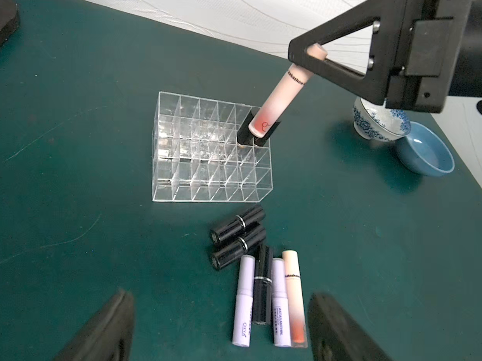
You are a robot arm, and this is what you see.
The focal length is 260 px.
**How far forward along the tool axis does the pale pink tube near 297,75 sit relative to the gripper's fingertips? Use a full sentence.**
The approach-axis offset between the TCP and the pale pink tube near 297,75 is 148 millimeters.

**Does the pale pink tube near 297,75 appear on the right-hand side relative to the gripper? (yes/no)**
yes

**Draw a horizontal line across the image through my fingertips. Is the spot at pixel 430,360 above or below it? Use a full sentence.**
In the image, the spot at pixel 430,360 is below the fingertips.

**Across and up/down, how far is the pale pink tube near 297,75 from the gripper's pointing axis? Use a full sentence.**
The sideways and vertical offset from the gripper's axis to the pale pink tube near 297,75 is 59 millimeters to the right and 51 millimeters up.

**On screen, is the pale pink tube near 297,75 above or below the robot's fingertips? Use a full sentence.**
The pale pink tube near 297,75 appears above the robot's fingertips in the image.

